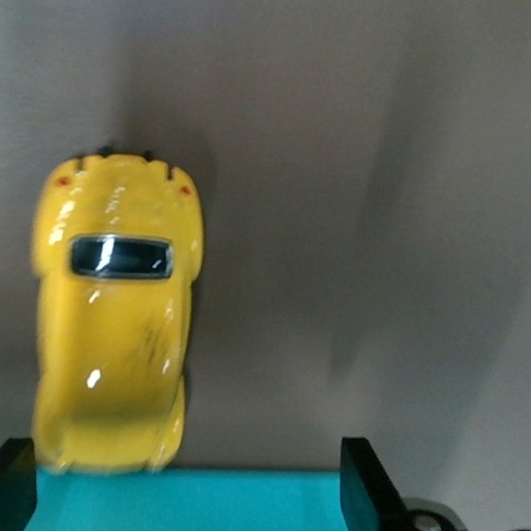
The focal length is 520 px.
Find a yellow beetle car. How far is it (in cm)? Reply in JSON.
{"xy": [118, 225], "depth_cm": 13.7}
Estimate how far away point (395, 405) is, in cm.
20.6
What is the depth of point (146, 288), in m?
0.139
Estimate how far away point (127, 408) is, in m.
0.145
